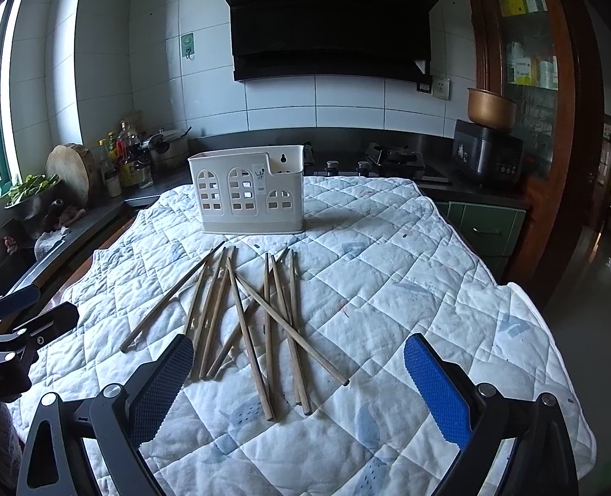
Is point x=239, y=252 less than 950 mm out from the lens? Write 1 for yes and 0 for no.
=> 1
When you look at this photo, can you tell me which of the two, point x=214, y=357 or point x=159, y=366, is positioned farther away from the camera that took it?
=> Point x=214, y=357
closest to cam between point x=441, y=104 and point x=401, y=445?
=> Point x=401, y=445
If you stretched a string from point x=159, y=366 straight to point x=441, y=104, how long would it be?
=> 1415 mm
In the actual world, point x=239, y=252 is how far from point x=401, y=445?
=> 339 mm
depth from camera for point x=149, y=130
=> 1120 mm
Is point x=466, y=275 less than 160 mm out from the lens? Write 1 for yes and 0 for no.
=> 0
